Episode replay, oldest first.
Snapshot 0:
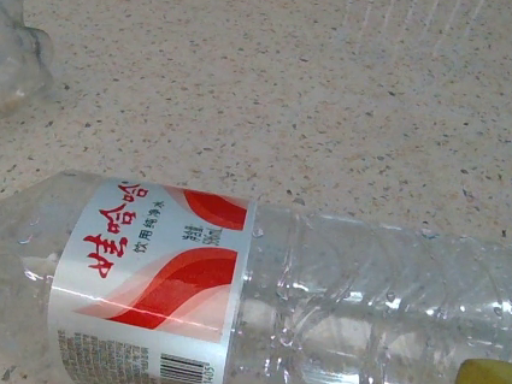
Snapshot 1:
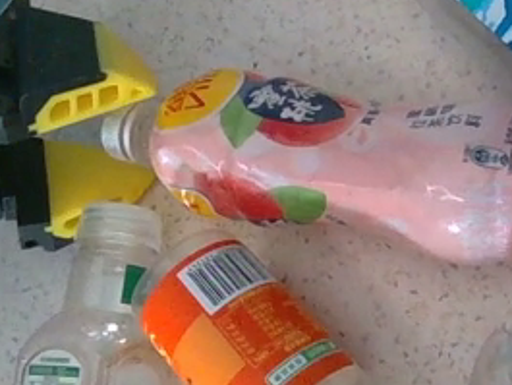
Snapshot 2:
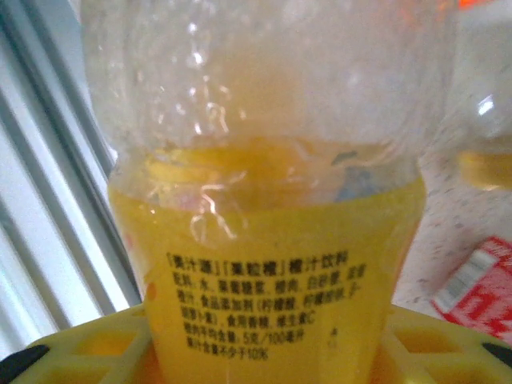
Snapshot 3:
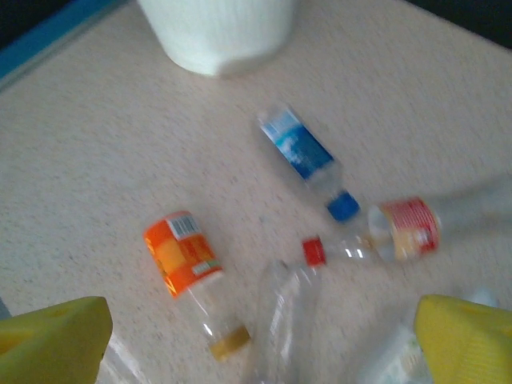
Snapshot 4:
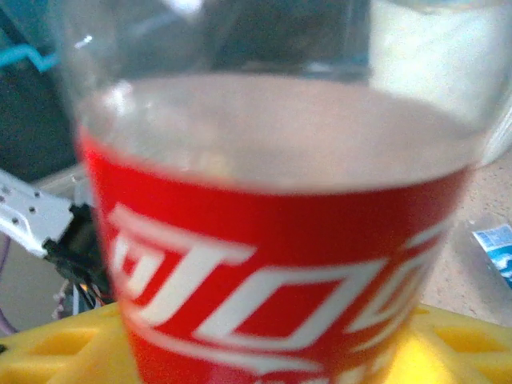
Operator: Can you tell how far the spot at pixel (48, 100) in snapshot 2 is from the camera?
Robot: ~16.5 centimetres
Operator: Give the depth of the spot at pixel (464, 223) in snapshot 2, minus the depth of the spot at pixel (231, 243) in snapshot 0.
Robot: 3.7 centimetres
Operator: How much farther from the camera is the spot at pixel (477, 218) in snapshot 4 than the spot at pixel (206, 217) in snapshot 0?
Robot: 28.7 centimetres
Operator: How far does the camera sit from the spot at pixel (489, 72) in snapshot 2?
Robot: ~15.4 centimetres
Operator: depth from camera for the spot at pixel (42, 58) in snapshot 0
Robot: ~23.3 centimetres
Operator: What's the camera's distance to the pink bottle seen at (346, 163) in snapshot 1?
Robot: ~29.5 centimetres
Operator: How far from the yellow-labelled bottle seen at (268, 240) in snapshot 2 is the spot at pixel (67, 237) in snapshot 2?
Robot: ~16.6 centimetres
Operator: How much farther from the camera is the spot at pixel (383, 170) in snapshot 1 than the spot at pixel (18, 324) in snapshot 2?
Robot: 10.5 centimetres
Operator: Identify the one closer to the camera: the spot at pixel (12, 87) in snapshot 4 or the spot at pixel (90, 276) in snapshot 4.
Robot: The spot at pixel (90, 276) in snapshot 4
